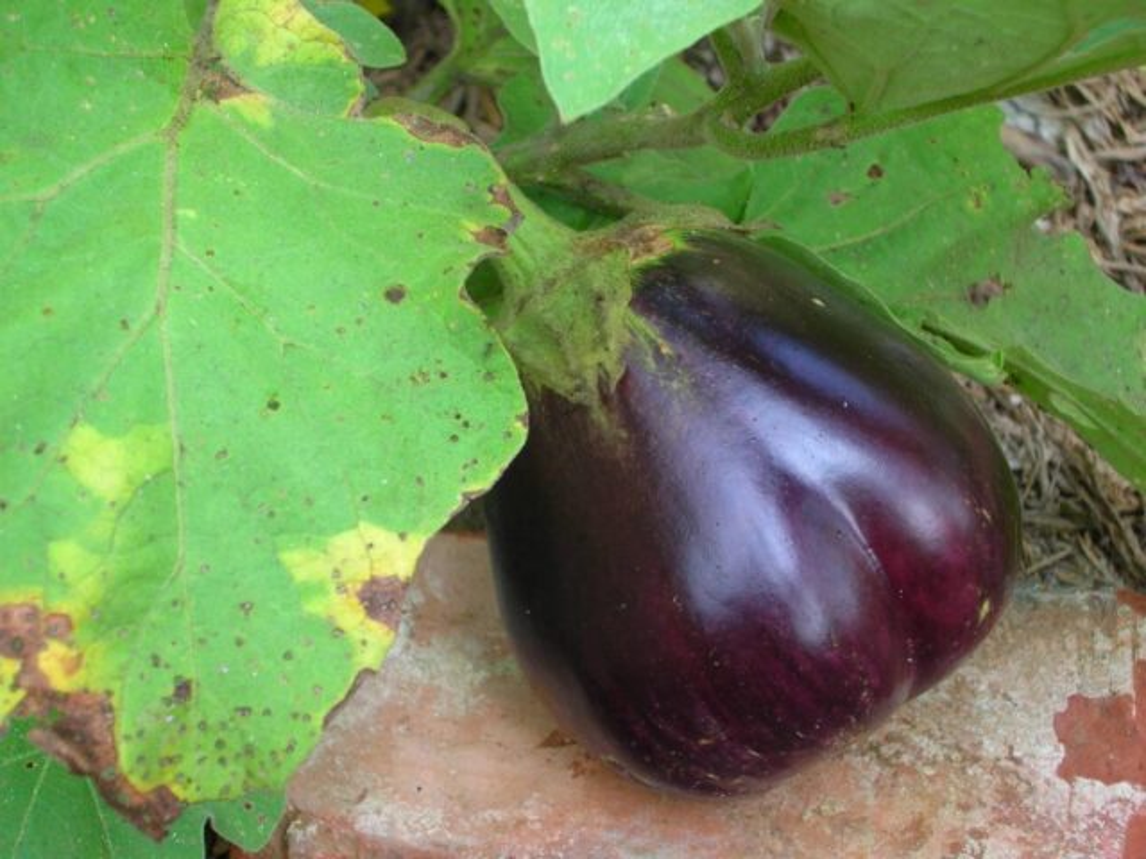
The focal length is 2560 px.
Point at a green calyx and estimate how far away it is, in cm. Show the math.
Location: (577, 296)
Edge pixels: (520, 371), (667, 208)
Size in pixels = sqrt((667 - 520)^2 + (371 - 208)^2) = 219 px
Physical size ≈ 4.5 cm
Depth = focal length * physical size / size in pixels = 2560 * 4.5 / 219 = 52.6 cm
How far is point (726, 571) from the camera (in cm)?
50.7
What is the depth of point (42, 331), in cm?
48.4
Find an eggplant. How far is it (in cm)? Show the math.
Location: (749, 525)
Edge pixels: (593, 750), (889, 326)
Size in pixels = sqrt((889 - 593)^2 + (750 - 326)^2) = 517 px
Physical size ≈ 10.5 cm
Depth = focal length * physical size / size in pixels = 2560 * 10.5 / 517 = 52.0 cm
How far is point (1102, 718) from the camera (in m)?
0.592
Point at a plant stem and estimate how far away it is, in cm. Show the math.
Location: (645, 127)
Edge pixels: (505, 170), (817, 74)
Size in pixels = sqrt((817 - 505)^2 + (170 - 74)^2) = 326 px
Physical size ≈ 7.5 cm
Depth = focal length * physical size / size in pixels = 2560 * 7.5 / 326 = 58.9 cm
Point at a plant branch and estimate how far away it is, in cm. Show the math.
Location: (838, 129)
Edge pixels: (709, 140), (1028, 90)
Size in pixels = sqrt((1028 - 709)^2 + (140 - 90)^2) = 323 px
Physical size ≈ 6.7 cm
Depth = focal length * physical size / size in pixels = 2560 * 6.7 / 323 = 53.1 cm
